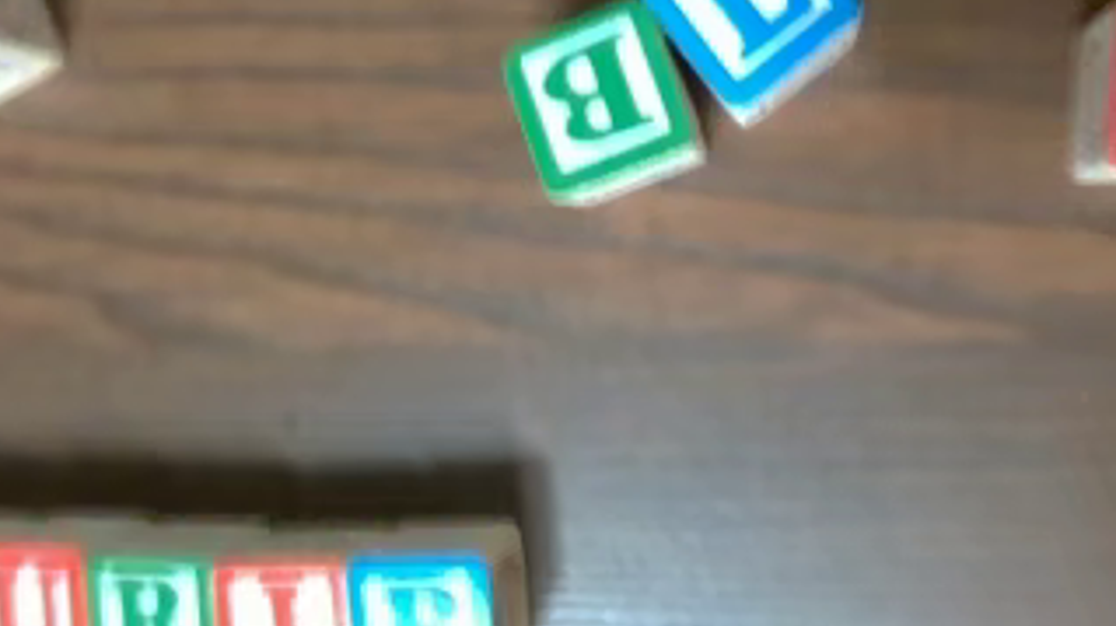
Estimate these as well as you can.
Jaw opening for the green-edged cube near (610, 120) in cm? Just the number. 3.0
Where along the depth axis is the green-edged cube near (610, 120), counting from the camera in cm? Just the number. 21.4
